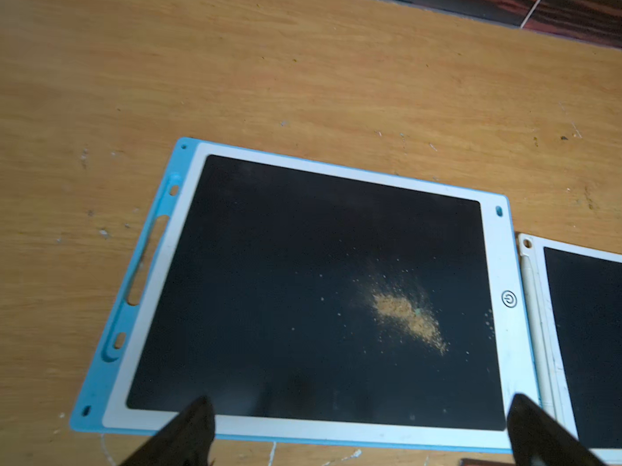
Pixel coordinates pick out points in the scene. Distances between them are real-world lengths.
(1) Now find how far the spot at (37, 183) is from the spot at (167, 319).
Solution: 0.136 metres
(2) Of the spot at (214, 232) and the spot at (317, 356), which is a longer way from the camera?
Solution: The spot at (214, 232)
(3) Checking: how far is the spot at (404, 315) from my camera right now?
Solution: 0.206 metres
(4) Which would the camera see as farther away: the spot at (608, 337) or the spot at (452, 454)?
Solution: The spot at (608, 337)
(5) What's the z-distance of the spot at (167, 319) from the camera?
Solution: 0.202 metres
